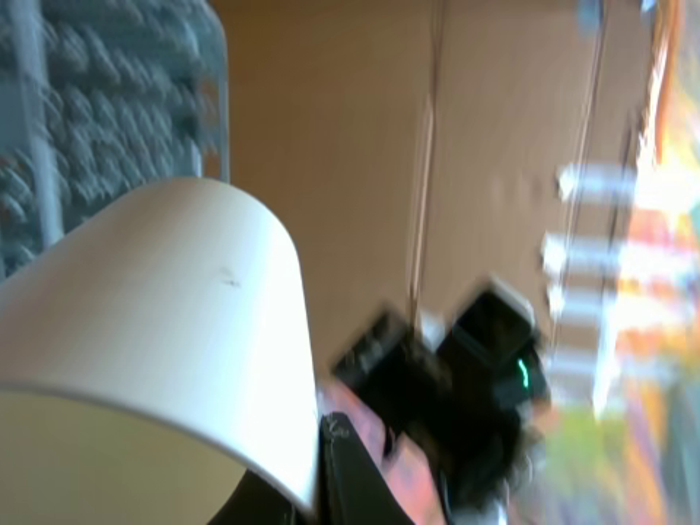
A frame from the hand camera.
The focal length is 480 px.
Let me check the distance from point [302, 235] to point [388, 320].
a. 224 millimeters
b. 377 millimeters
c. 133 millimeters
d. 634 millimeters

d

Depth-wise, which is further back, point [12, 24] or point [627, 177]?
a. point [627, 177]
b. point [12, 24]

a

Does point [487, 395] fall at a range of less than 100 millimeters from the camera?
a. No
b. Yes

a

How far does the camera sit from point [534, 343]?
a. 353 millimeters
b. 1416 millimeters
c. 2837 millimeters
d. 706 millimeters

a

Quick one: point [388, 320] or point [659, 502], which is farther out from the camera?
a. point [659, 502]
b. point [388, 320]

a

What is the distance between point [659, 502] and point [487, 395], measured point to point?
a. 516 millimeters
b. 1129 millimeters

b

Camera-to-point [302, 235] range?
a. 956 millimeters
b. 454 millimeters

a

What is the direct line distance between point [534, 343] and point [12, 24]?
a. 577 millimeters
b. 367 millimeters
c. 907 millimeters
d. 1427 millimeters

b

